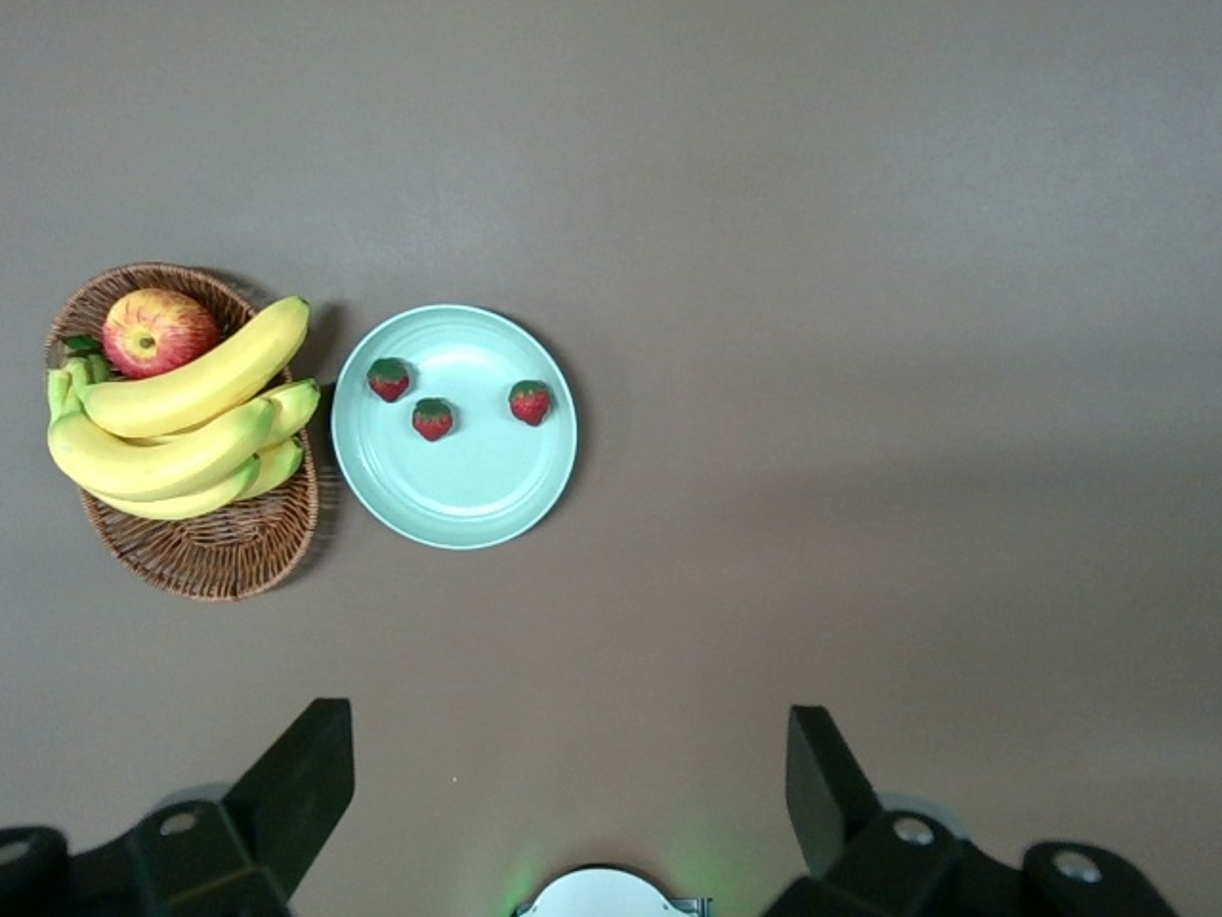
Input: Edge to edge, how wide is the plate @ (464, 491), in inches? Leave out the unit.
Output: 7.8
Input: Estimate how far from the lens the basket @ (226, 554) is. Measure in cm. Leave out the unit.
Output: 63.7
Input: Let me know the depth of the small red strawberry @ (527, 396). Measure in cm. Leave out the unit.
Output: 56.9
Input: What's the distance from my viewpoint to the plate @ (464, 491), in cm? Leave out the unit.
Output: 62.2
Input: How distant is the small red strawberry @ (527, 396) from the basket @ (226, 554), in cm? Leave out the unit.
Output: 30.7
